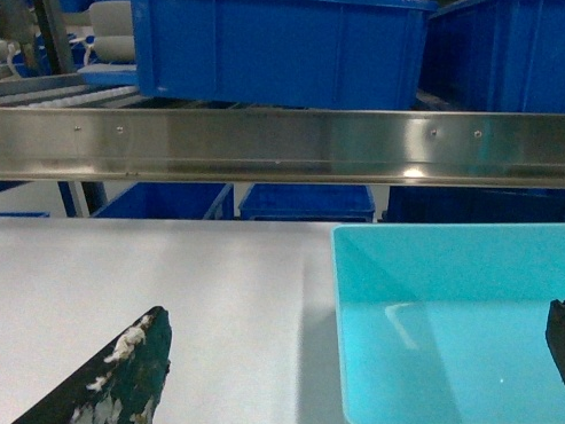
What is the distance between the camera and point <72, 379>? (in cm)
7.8
For point <366, 368> and point <415, 69>, which is farther from the camera?
point <415, 69>
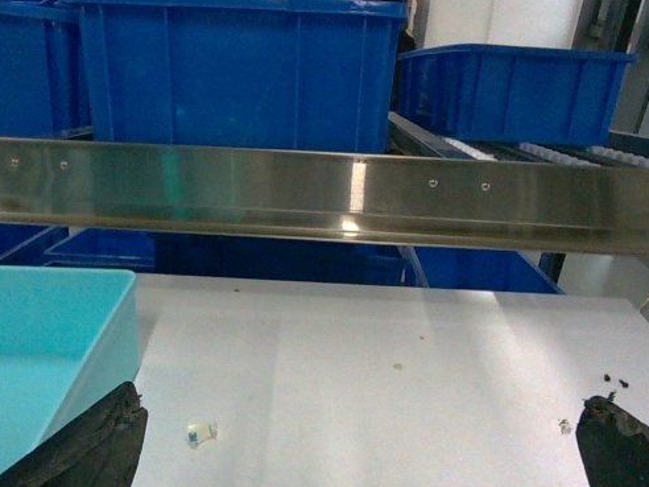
What is the distance between the camera and point <184, 56>? (in cm)
56.6
For point <554, 346> and point <136, 338>, which is farther from the camera?
point <554, 346>
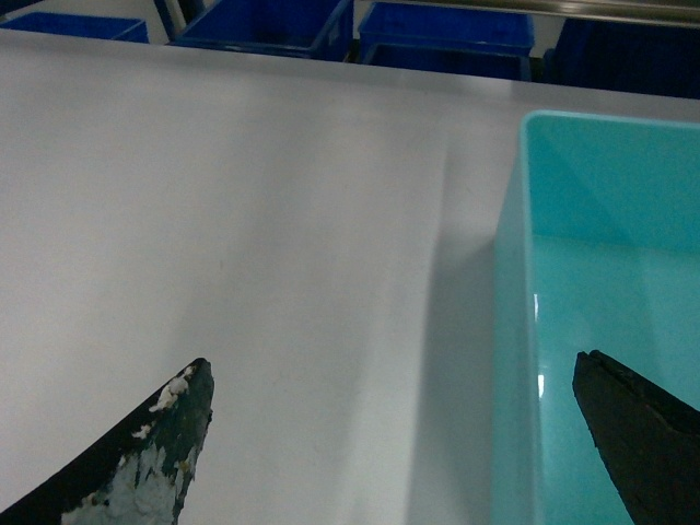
What is the distance between the camera and point <283, 470>? (in cm)
23.2
For point <77, 233> and point <395, 394>, which is farther from the camera?
point <77, 233>
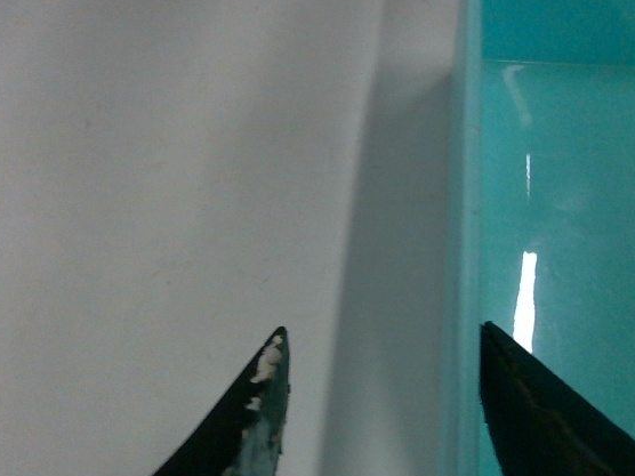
What is the distance between the camera and point <368, 408>? (in cm)
16.6
For point <620, 234> and point <316, 50>, which is farther from the camera?
point <316, 50>
